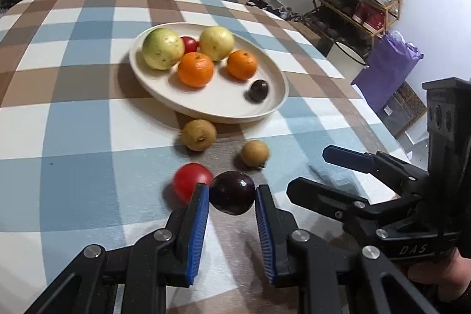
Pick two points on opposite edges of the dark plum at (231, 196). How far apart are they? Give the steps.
Real size ≈ 2.4 cm
Edges: (227, 213), (237, 171)
Size in pixels = sqrt((237 - 227)^2 + (213 - 171)^2) = 43 px
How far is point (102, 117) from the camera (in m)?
0.197
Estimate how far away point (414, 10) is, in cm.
108.9
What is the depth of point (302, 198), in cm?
14.3
